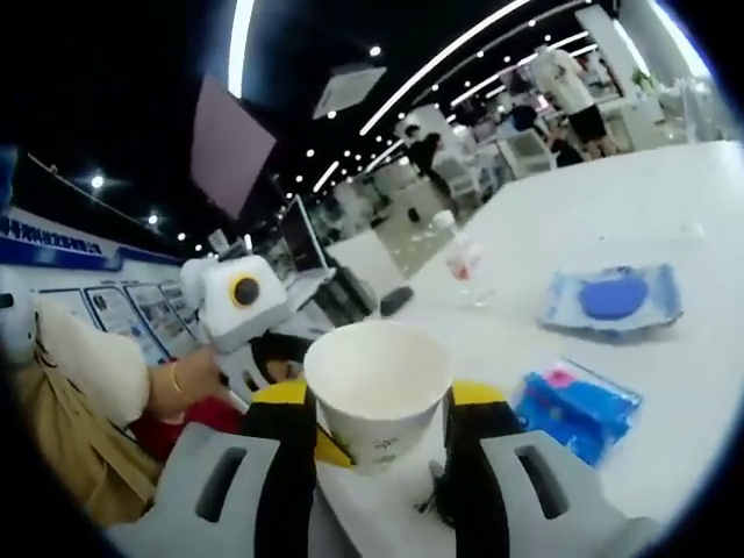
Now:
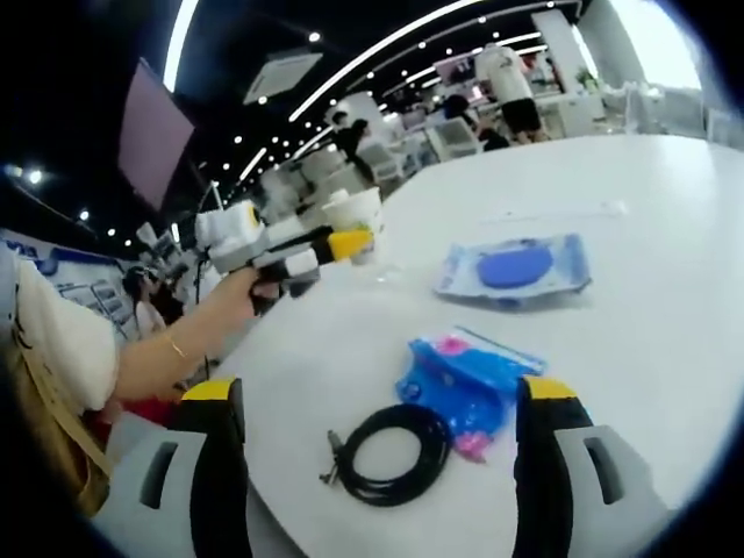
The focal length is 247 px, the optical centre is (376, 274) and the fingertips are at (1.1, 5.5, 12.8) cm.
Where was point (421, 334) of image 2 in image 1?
[532, 366]
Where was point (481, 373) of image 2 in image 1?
[589, 407]
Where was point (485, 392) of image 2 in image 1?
[590, 425]
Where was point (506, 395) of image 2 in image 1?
[607, 428]
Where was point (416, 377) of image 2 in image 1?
[525, 409]
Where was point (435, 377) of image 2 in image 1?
[544, 410]
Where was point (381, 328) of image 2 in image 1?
[487, 357]
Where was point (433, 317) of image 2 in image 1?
[538, 348]
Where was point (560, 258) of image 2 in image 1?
[655, 289]
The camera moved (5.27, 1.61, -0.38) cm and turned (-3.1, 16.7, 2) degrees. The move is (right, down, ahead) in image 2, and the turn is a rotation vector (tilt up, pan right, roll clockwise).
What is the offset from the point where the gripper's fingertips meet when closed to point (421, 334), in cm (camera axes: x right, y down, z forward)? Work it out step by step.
In image 1: (532, 366)
Lens distortion: too large to triangulate
Estimated depth ~ 29.8 cm
Right of the camera ~ 5.5 cm
Down from the camera ~ 7.4 cm
Offset = (right, down, depth) - fingertips = (5.5, 7.4, 29.8) - (1.1, 5.5, 12.8) = (4.4, 1.9, 17.0) cm
Between the fingers? no
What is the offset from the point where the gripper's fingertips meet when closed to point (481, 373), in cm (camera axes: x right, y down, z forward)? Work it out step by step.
In image 1: (589, 407)
Lens distortion: too large to triangulate
Estimated depth ~ 18.4 cm
Right of the camera ~ 8.9 cm
Down from the camera ~ 8.4 cm
Offset = (right, down, depth) - fingertips = (8.9, 8.4, 18.4) - (1.1, 5.5, 12.8) = (7.8, 2.9, 5.6) cm
Between the fingers? no
